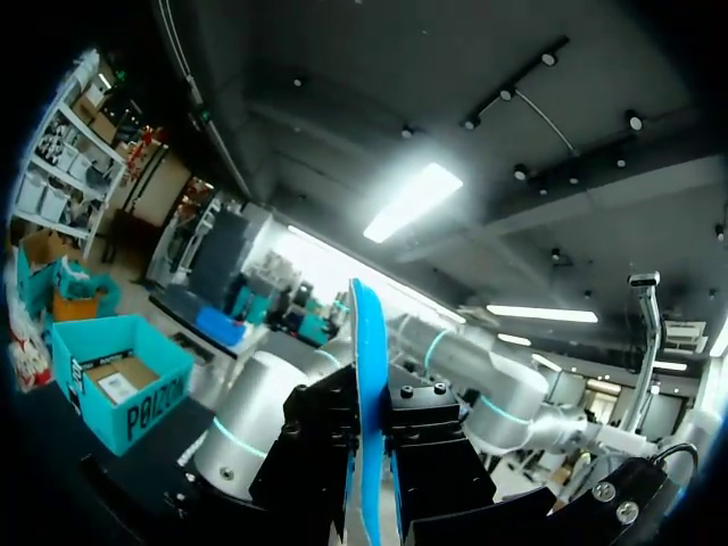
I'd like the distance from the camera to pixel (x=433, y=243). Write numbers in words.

Three hundred forty-one centimetres.

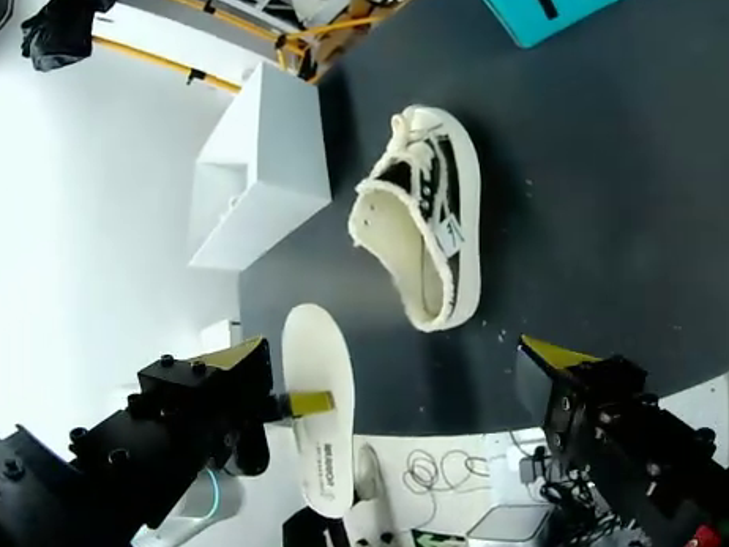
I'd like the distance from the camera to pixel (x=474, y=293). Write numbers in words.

Thirty-three centimetres.

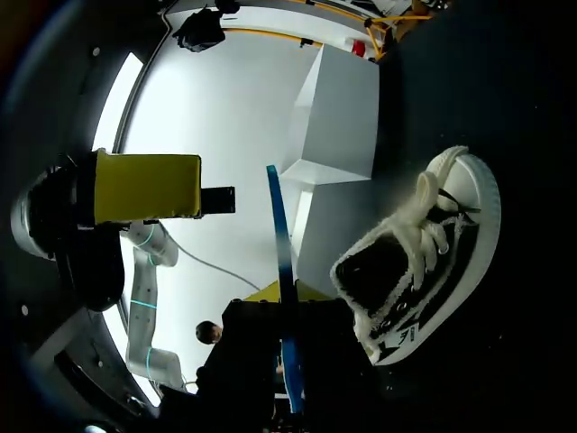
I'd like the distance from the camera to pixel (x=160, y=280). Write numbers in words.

One hundred forty-seven centimetres.

